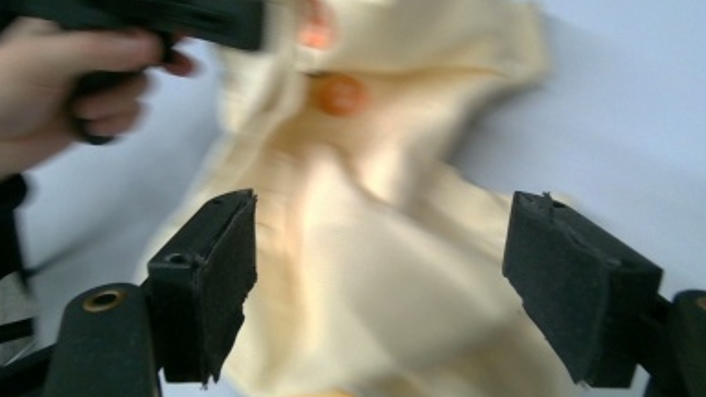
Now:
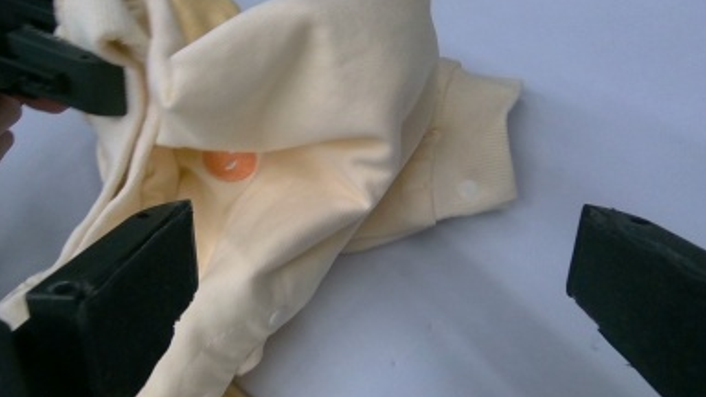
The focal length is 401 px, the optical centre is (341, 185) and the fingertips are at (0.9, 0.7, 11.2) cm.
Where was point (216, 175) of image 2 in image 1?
[328, 112]
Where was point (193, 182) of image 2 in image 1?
[307, 123]
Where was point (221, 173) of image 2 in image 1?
[334, 109]
